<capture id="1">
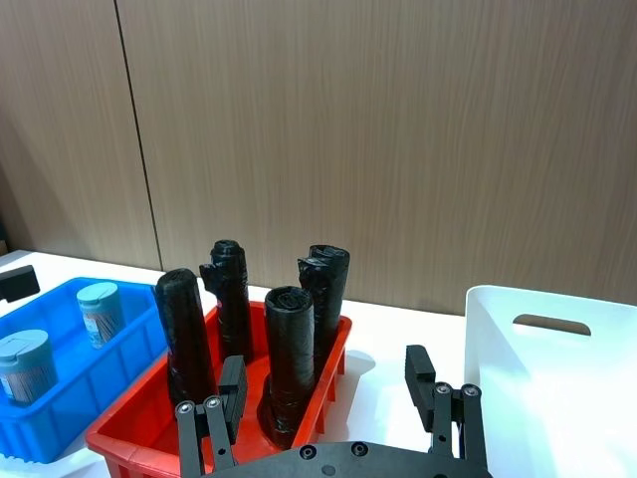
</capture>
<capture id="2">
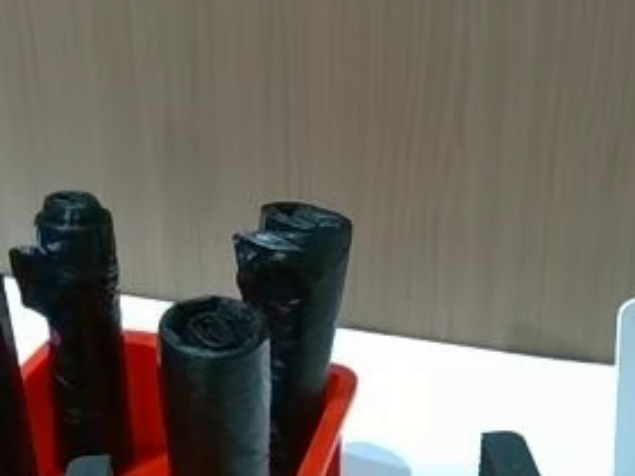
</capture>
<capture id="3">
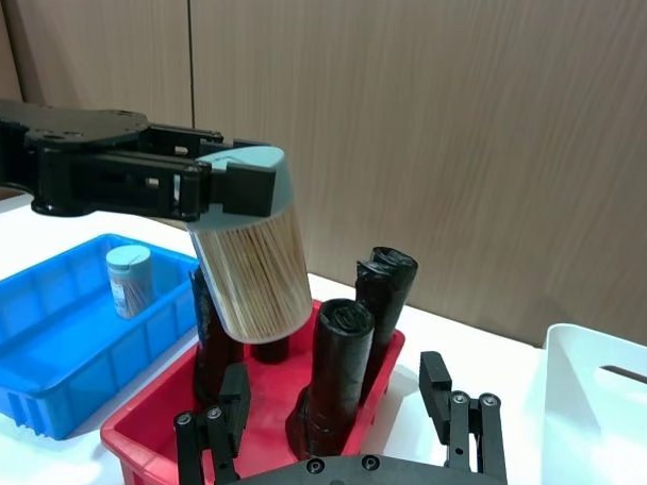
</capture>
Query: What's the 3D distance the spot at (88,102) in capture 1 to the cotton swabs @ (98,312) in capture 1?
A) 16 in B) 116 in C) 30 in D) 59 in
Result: A) 16 in
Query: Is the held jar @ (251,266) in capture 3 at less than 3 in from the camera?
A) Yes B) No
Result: B) No
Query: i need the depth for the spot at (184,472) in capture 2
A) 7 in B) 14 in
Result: B) 14 in
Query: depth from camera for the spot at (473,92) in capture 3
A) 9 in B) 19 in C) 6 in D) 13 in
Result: B) 19 in
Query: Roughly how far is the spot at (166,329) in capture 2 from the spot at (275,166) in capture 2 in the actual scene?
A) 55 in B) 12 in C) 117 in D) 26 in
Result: B) 12 in
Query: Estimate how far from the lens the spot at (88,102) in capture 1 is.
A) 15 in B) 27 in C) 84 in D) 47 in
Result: B) 27 in
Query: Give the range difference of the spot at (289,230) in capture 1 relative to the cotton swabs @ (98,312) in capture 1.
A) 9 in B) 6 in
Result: B) 6 in
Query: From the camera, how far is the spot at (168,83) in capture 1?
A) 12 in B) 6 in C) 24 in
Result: C) 24 in
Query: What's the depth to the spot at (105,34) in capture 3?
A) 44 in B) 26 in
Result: B) 26 in
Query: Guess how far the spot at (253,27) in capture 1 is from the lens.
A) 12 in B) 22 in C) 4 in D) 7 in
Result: B) 22 in
